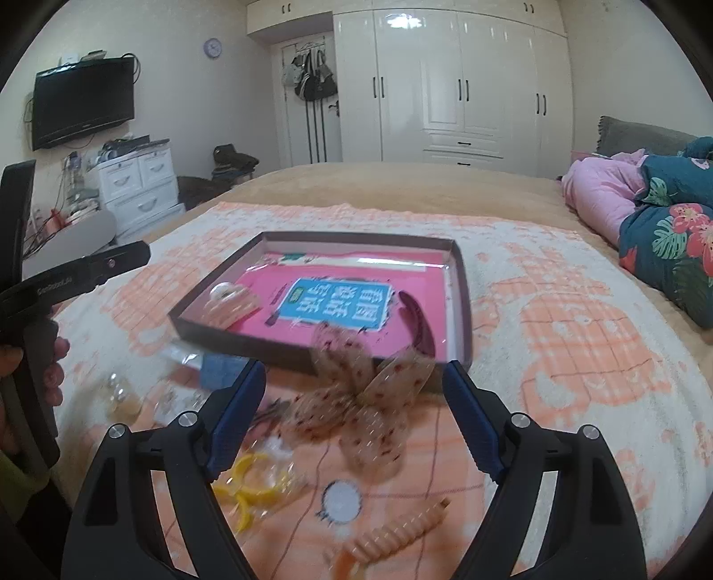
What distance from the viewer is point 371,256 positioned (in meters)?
0.397

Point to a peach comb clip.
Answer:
(392, 531)

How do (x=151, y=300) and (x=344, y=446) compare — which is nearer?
(x=344, y=446)

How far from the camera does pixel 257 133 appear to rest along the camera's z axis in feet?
8.461

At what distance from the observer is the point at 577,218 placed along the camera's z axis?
0.649 m

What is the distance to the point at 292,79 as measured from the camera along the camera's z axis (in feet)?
8.176

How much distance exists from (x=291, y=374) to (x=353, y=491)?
120mm

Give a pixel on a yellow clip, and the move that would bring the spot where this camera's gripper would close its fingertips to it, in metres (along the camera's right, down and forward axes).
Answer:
(249, 492), offset (-0.065, 0.086, -0.003)

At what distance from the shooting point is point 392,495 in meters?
0.135

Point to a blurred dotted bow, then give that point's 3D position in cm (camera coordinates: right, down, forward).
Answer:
(361, 406), at (0.5, 7.7, 17.5)

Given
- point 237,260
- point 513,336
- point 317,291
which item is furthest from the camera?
point 237,260

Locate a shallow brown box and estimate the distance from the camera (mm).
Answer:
[321, 238], 409 mm

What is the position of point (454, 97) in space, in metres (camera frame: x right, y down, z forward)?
(0.932, -1.812, 1.928)

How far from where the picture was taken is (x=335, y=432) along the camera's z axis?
17.9cm

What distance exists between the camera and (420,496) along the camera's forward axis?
13.2cm

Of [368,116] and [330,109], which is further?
[330,109]

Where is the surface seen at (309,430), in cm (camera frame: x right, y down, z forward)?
(-3.1, 9.6, 17.2)

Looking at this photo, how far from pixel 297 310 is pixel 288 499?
8.13 inches

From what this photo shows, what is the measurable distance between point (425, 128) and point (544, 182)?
4.571 feet

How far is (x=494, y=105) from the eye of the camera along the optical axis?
185.5cm

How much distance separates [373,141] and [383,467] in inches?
107.22

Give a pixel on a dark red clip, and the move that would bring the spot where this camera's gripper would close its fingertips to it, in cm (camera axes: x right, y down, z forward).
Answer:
(416, 323), offset (5.6, -0.9, 11.4)
